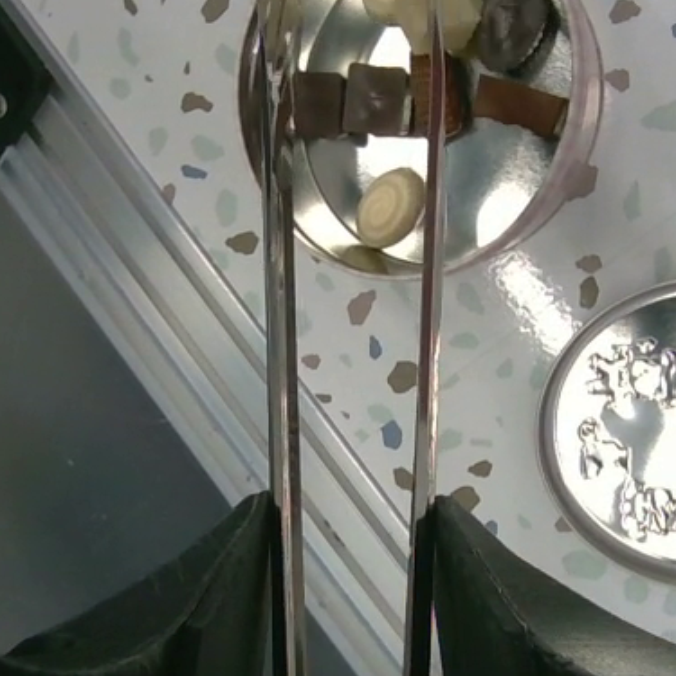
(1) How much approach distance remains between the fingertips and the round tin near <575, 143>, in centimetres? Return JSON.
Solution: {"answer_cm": 17.9}
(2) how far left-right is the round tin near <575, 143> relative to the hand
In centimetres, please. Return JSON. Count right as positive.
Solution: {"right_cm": 8.6}
